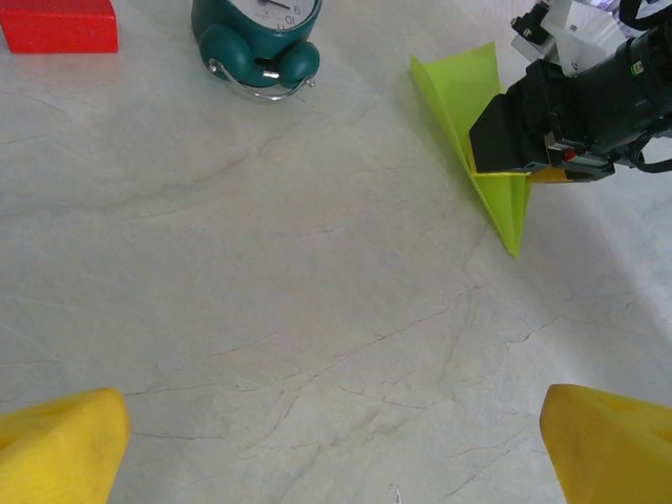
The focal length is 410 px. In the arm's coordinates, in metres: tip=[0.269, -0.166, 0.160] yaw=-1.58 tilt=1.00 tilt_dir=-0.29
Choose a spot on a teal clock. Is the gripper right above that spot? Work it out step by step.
Teal clock: pixel (257, 37)
Going straight down, the gripper lands at: (221, 443)
Gap right in the image ≈ -0.014 m, after correcting for the viewing angle (in raw pixels, the point is right of the landing spot)
Gap up in the image ≈ 0.236 m
Image right, in the arm's axes = (cos(yaw), sin(yaw)) = (cos(-1.58), sin(-1.58)) = (-0.009, -1.000)
Image up, in the arm's axes = (-sin(yaw), cos(yaw)) = (1.000, -0.009)
Move = gap right × image right + gap up × image up = -0.014 × (-0.009, -1.000) + 0.236 × (1.000, -0.009) = (0.236, 0.012) m
Target = tip + move = (0.269, -0.166) + (0.236, 0.012) = (0.505, -0.154) m
Length of the move = √(0.236² + 0.012²) = 0.236 m
Lined up (within 0.02 m)? 0.236 ≥ 0.02, so no
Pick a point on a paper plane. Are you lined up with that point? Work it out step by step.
Paper plane: pixel (459, 89)
Going straight down, the gripper lands at: (221, 443)
Gap right in the image ≈ 0.177 m
Gap up in the image ≈ 0.300 m
Image right, in the arm's axes = (cos(yaw), sin(yaw)) = (cos(-1.58), sin(-1.58)) = (-0.009, -1.000)
Image up, in the arm's axes = (-sin(yaw), cos(yaw)) = (1.000, -0.009)
Move = gap right × image right + gap up × image up = 0.177 × (-0.009, -1.000) + 0.300 × (1.000, -0.009) = (0.298, -0.180) m
Target = tip + move = (0.269, -0.166) + (0.298, -0.180) = (0.567, -0.346) m
Length of the move = √(0.298² + (-0.180)²) = 0.348 m
Lined up (within 0.02 m)? 0.348 ≥ 0.02, so no
